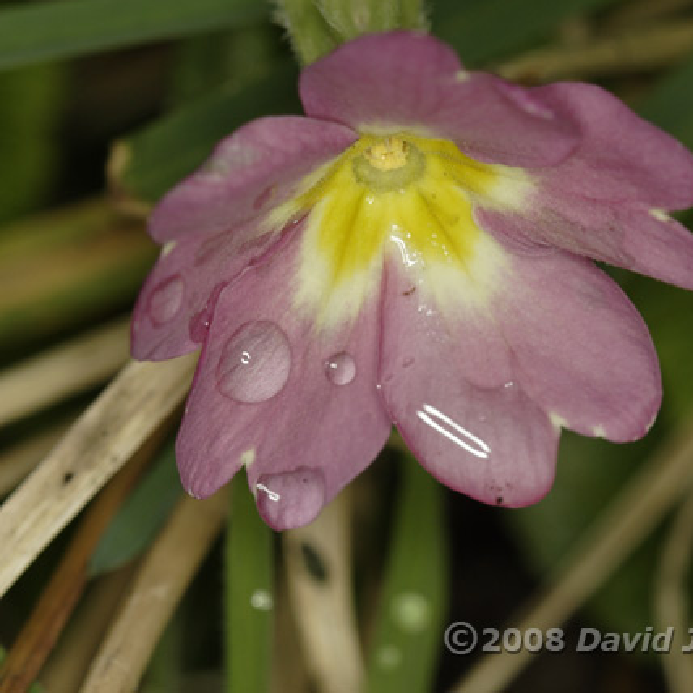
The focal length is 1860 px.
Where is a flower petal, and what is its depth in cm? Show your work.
Location: (282, 395)
Edge pixels: (279, 528), (285, 237)
Apparent size = sqrt((285 - 279)^2 + (528 - 237)^2) = 291 px
Actual size: about 1.4 cm
Depth = focal length * actual size / apparent size = 1860 * 1.4 / 291 = 8.9 cm
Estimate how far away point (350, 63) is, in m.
0.082
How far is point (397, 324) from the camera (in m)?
0.095
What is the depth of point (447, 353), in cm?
9.4
